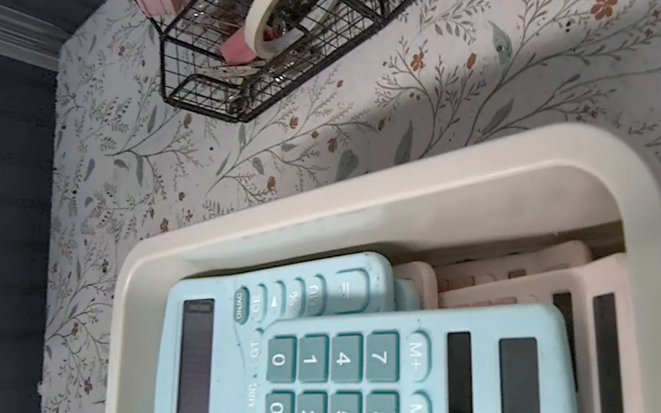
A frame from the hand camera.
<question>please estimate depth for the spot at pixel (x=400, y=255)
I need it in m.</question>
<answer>Roughly 0.253 m.</answer>
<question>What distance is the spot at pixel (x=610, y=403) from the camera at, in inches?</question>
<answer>Roughly 6.0 in.</answer>
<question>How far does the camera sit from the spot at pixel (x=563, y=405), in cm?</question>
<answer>Roughly 15.9 cm.</answer>
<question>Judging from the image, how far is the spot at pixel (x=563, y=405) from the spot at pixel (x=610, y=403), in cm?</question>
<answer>Roughly 1.5 cm.</answer>
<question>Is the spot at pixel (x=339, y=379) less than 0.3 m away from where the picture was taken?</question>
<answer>Yes.</answer>
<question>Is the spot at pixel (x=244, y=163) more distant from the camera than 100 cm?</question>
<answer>No.</answer>
